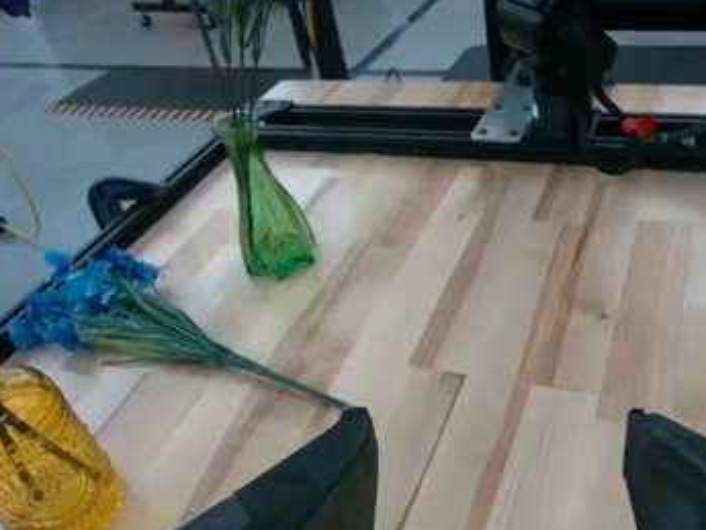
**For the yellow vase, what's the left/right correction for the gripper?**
left by 23.2 centimetres

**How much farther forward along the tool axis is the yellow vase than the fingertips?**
19.6 centimetres

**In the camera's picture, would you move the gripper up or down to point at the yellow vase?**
down

